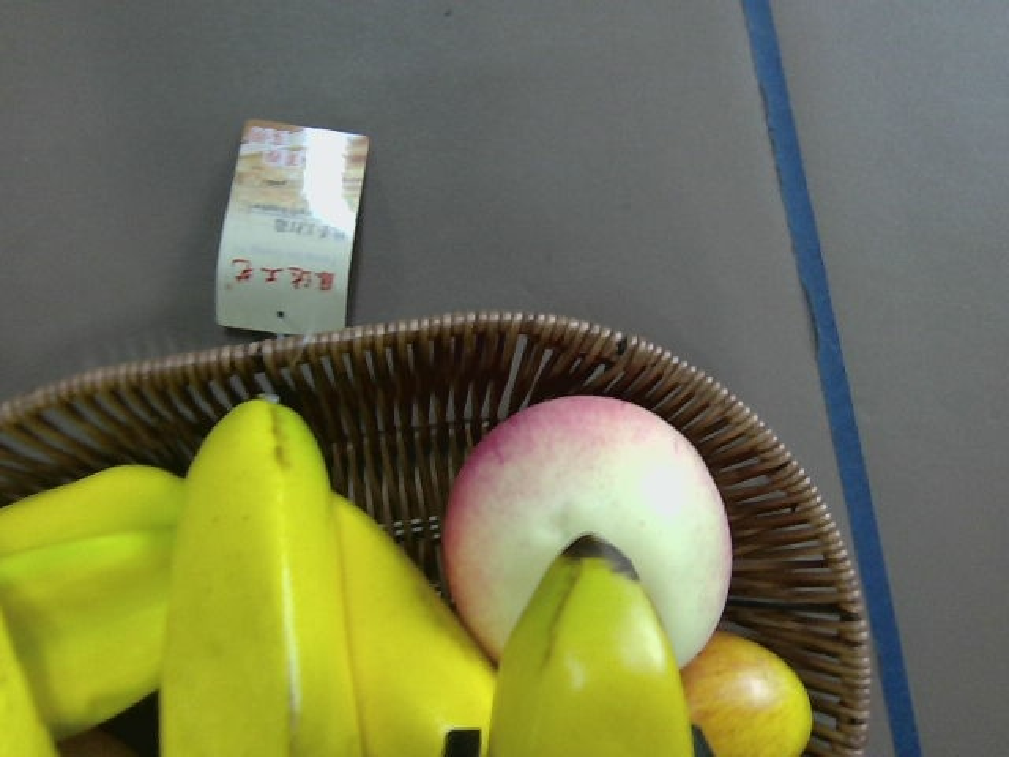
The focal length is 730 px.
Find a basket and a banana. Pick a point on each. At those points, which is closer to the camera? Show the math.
Basket: at (398, 398), depth ~ 23.4 cm
Banana: at (590, 686), depth ~ 11.8 cm
Compare the depths: 11.8 < 23.4
Closer: banana
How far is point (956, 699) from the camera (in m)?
0.270
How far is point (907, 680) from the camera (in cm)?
26.9
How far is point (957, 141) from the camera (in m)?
0.268
